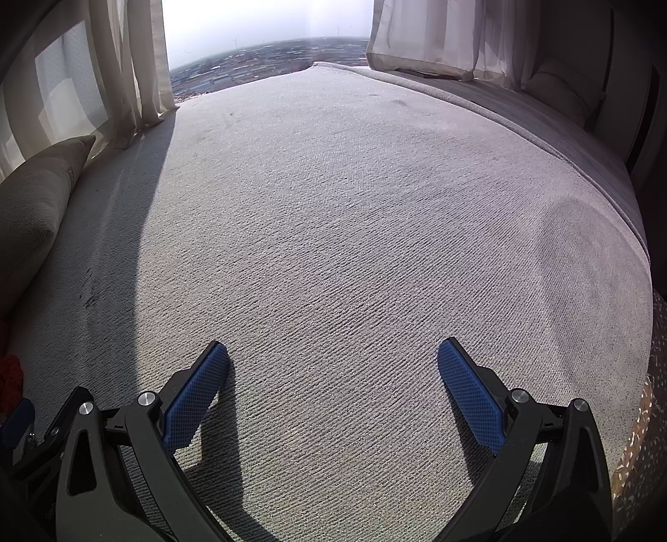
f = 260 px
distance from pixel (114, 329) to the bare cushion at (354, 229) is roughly 184mm
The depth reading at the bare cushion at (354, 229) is 170mm.
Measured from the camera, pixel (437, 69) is 553mm away.
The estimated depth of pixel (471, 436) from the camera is 90mm.
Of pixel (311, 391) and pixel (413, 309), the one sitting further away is pixel (413, 309).
